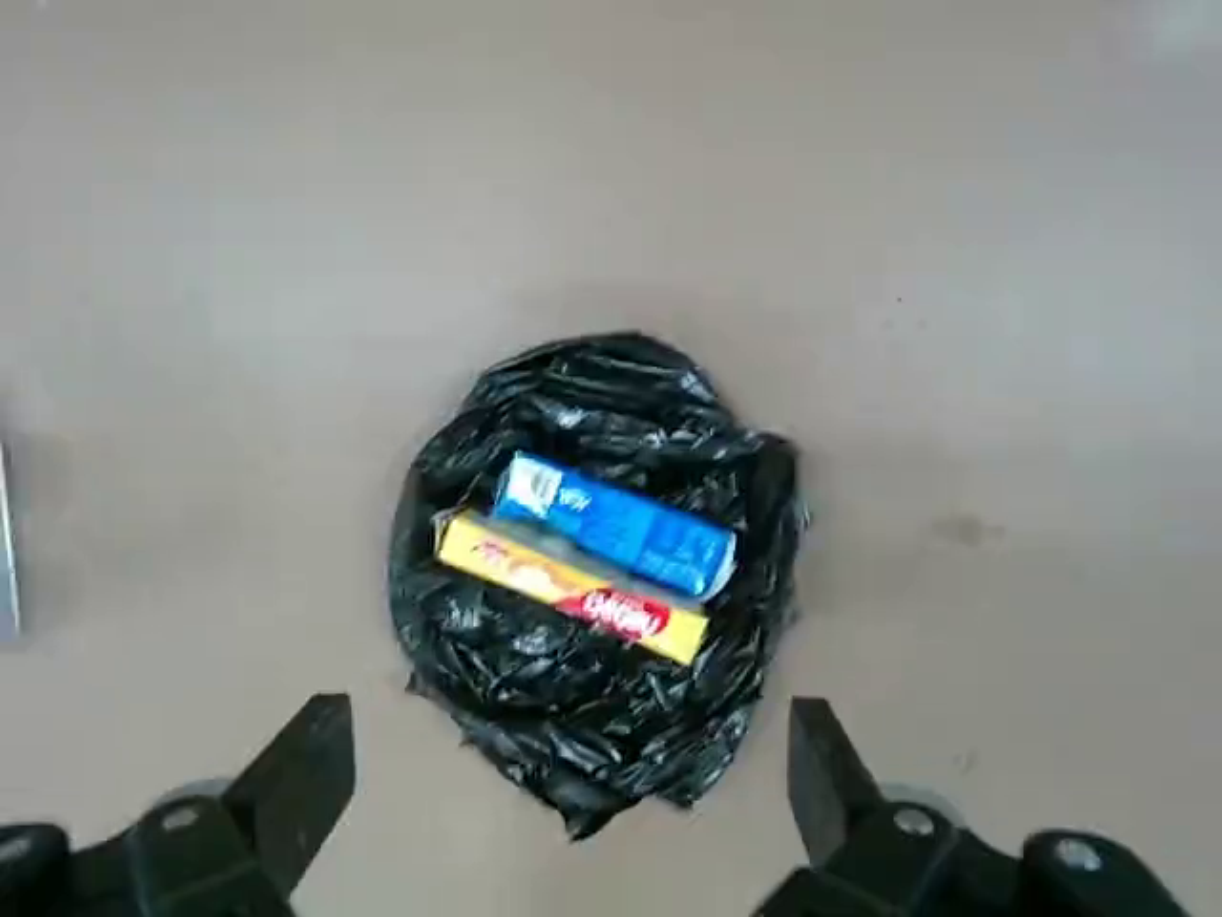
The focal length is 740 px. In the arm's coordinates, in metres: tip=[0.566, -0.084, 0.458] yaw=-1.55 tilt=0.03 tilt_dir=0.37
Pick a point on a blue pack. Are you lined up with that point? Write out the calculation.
Blue pack: pixel (659, 543)
Where the gripper would land: (619, 479)
Error right in the image ~ 0.031 m
Error up in the image ~ -0.045 m
Image right, in the arm's axes = (cos(yaw), sin(yaw)) = (cos(-1.55), sin(-1.55)) = (0.021, -1.000)
Image up, in the arm's axes = (-sin(yaw), cos(yaw)) = (1.000, 0.021)
Move = error right * image right + error up * image up = 0.031 * (0.021, -1.000) + (-0.045) * (1.000, 0.021) = (-0.044, -0.032) m
New position = tip + move = (0.566, -0.084) + (-0.044, -0.032) = (0.522, -0.116) m
Length of the move = sqrt((-0.044)**2 + (-0.032)**2) = 0.054 m
Lined up (within 0.02 m)? 0.054 >= 0.02, so no
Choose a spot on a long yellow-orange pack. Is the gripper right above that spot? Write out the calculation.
Long yellow-orange pack: pixel (516, 558)
Where the gripper would land: (619, 479)
Error right in the image ~ -0.071 m
Error up in the image ~ -0.049 m
Image right, in the arm's axes = (cos(yaw), sin(yaw)) = (cos(-1.55), sin(-1.55)) = (0.021, -1.000)
Image up, in the arm's axes = (-sin(yaw), cos(yaw)) = (1.000, 0.021)
Move = error right * image right + error up * image up = -0.071 * (0.021, -1.000) + (-0.049) * (1.000, 0.021) = (-0.050, 0.070) m
New position = tip + move = (0.566, -0.084) + (-0.050, 0.070) = (0.516, -0.014) m
Length of the move = sqrt((-0.050)**2 + 0.070**2) = 0.086 m
Lined up (within 0.02 m)? 0.086 >= 0.02, so no
